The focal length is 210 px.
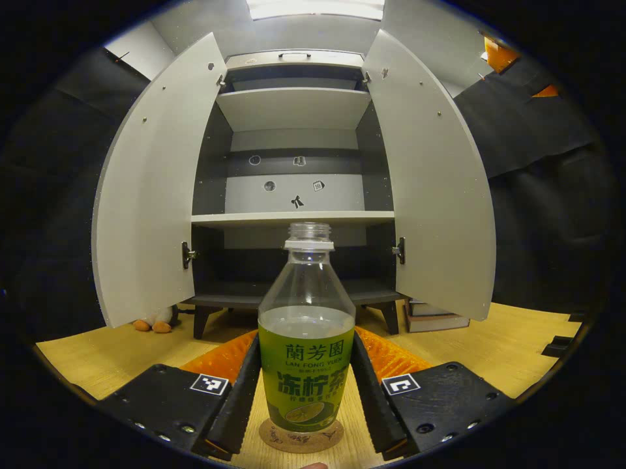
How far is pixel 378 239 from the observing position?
0.536 metres

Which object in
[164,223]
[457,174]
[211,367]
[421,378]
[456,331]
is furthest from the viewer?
[456,331]

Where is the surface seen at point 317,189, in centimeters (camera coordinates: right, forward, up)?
(1.5, 68.7, 17.1)

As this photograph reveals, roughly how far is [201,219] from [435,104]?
49.1cm

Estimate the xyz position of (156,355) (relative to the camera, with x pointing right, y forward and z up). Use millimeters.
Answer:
(-313, 259, -277)

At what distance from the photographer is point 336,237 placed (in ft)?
2.115

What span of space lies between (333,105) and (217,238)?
1.943 feet

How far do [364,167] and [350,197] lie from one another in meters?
0.128

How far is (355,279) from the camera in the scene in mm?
584

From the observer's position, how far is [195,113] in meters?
0.343

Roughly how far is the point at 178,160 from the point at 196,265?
25.2cm

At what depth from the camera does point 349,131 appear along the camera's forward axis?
71.0cm

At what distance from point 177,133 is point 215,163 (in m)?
0.237

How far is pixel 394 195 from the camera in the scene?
16.30 inches

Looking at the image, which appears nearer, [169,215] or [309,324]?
[309,324]

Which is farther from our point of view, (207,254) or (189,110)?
(207,254)

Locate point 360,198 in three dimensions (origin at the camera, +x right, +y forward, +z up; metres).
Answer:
(0.167, 0.702, 0.140)

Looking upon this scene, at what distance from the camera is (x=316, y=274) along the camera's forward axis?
11.1 cm

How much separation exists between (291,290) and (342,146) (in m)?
0.730

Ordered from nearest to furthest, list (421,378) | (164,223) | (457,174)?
(421,378) → (457,174) → (164,223)

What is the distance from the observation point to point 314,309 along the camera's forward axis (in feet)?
0.332

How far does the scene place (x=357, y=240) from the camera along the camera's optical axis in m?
0.647

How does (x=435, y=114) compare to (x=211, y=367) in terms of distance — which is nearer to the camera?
(x=211, y=367)
